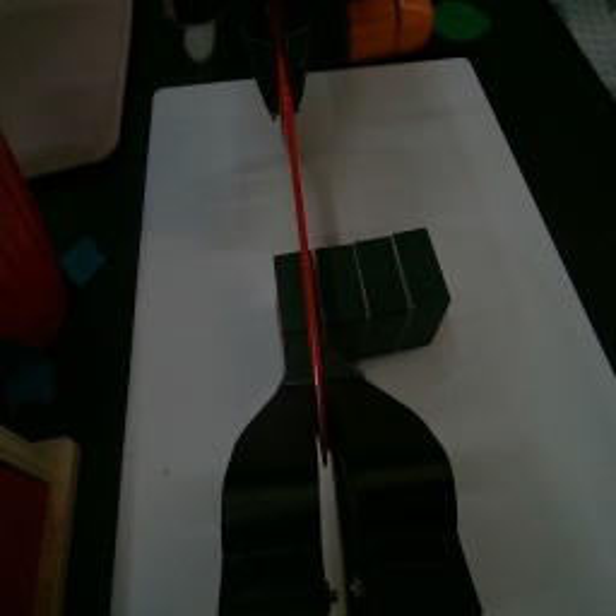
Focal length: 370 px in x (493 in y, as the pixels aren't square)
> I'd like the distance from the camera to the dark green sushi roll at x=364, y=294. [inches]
Around 6.9 inches
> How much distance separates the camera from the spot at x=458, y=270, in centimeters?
Around 23.1 centimeters
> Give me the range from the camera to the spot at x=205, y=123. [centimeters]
Around 29.1 centimeters
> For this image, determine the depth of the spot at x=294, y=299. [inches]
Around 6.7 inches
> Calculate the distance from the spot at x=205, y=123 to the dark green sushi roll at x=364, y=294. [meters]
Around 0.189 meters
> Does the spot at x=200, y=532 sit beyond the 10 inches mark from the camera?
No
